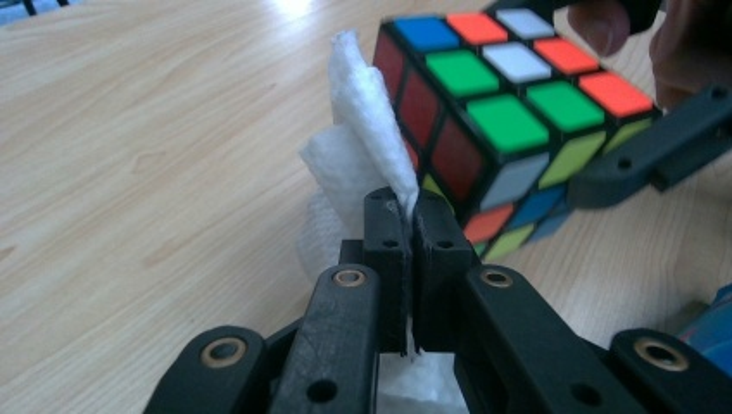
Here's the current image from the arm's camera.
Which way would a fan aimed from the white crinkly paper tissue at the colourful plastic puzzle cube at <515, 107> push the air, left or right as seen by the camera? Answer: right
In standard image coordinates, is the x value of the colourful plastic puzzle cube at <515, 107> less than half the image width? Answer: no
